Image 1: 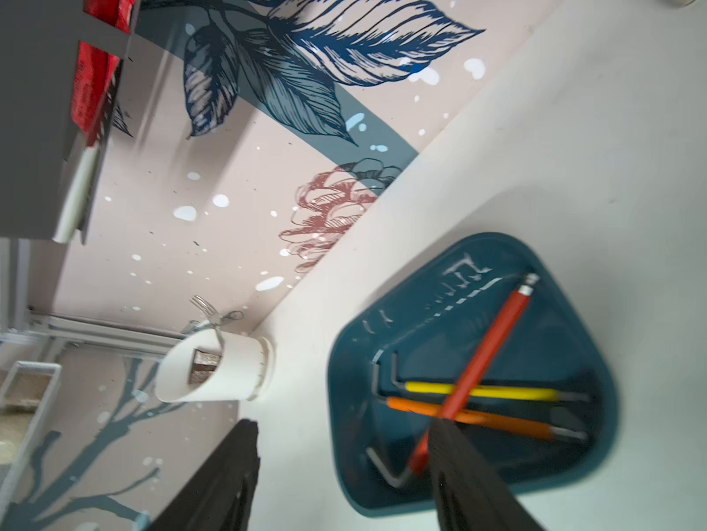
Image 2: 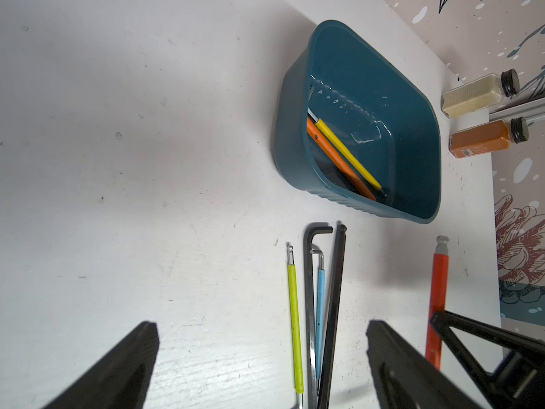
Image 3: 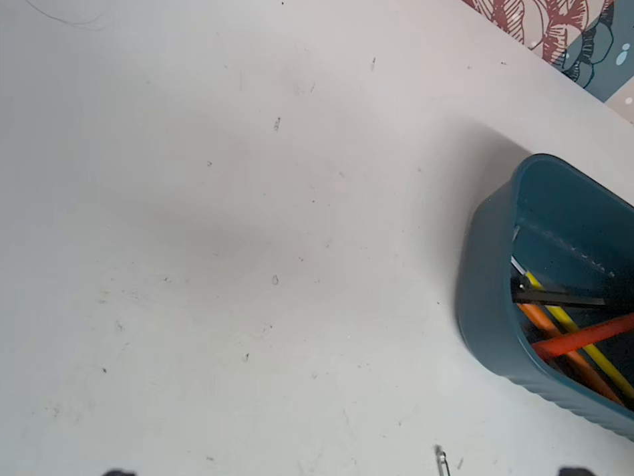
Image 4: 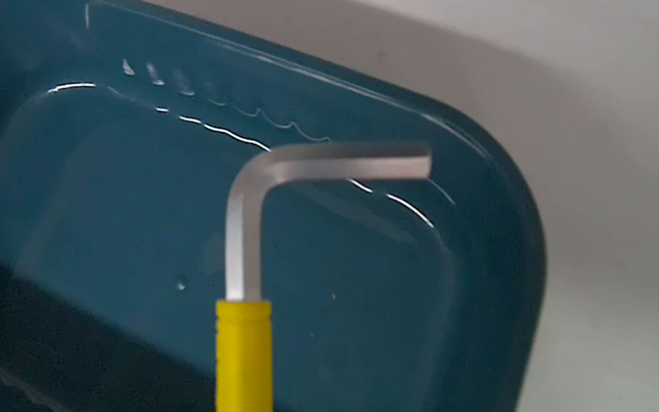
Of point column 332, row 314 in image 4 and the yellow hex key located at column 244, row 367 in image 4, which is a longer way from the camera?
point column 332, row 314 in image 4
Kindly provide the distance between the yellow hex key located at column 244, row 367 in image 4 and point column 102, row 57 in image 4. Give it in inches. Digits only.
8.1
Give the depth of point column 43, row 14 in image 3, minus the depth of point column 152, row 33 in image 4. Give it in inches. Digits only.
2.9
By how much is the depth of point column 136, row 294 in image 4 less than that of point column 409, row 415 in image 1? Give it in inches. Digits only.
3.1
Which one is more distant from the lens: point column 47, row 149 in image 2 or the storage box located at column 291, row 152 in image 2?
storage box located at column 291, row 152 in image 2
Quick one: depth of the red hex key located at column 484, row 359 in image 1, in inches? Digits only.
10.1
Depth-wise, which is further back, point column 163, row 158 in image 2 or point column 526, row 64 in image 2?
point column 526, row 64 in image 2
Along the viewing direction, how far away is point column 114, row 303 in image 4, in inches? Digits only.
9.4
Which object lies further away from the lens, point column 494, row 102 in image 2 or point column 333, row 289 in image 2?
point column 494, row 102 in image 2
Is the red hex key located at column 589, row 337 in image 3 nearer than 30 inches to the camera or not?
Yes.
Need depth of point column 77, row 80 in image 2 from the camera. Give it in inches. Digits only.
6.4
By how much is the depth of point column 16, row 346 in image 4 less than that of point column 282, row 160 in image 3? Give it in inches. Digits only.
3.5
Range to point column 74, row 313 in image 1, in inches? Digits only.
21.7
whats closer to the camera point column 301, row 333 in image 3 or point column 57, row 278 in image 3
point column 57, row 278 in image 3
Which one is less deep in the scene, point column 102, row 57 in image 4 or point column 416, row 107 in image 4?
point column 416, row 107 in image 4
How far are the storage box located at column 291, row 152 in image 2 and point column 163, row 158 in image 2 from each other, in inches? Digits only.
4.4
